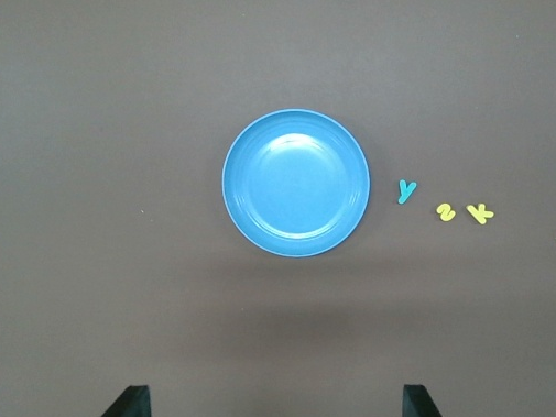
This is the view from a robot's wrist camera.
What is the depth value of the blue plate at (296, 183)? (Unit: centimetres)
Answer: 58.9 centimetres
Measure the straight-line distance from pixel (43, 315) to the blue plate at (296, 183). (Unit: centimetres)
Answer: 43.9 centimetres
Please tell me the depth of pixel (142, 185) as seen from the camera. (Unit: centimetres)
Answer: 62.1 centimetres
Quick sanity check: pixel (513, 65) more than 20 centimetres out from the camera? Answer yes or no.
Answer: yes
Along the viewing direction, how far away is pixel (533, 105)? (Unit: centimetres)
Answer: 54.9 centimetres
